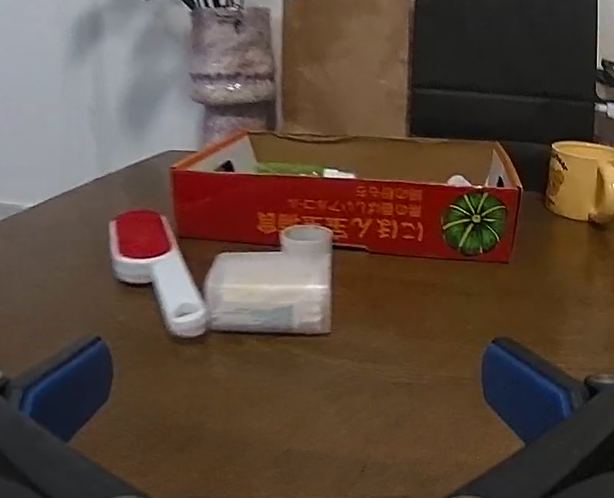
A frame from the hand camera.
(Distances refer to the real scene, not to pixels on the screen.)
spatial distance point (287, 87) to point (395, 172): 26.3 centimetres
spatial distance point (238, 78) to point (127, 315): 50.7 centimetres
spatial distance point (585, 271) to point (107, 453): 42.2 centimetres
camera-to-point (585, 271) distance: 48.7 centimetres
viewer distance to point (287, 87): 88.2 centimetres
depth at point (107, 453): 27.5 centimetres
point (395, 172) depth beyond point (577, 216): 10.4 centimetres
